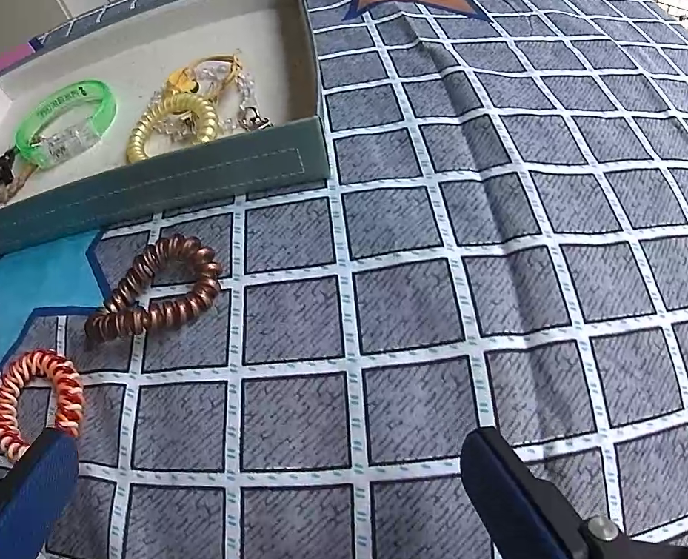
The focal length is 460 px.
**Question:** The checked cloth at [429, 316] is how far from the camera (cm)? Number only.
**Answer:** 16.3

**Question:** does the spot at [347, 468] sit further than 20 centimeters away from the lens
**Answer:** Nope.

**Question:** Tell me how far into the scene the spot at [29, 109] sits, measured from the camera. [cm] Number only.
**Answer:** 30.3

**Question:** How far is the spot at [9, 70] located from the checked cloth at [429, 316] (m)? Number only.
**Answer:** 0.412

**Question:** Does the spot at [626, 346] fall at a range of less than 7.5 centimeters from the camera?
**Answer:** Nope.

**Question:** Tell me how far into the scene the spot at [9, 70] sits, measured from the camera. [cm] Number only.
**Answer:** 30.1

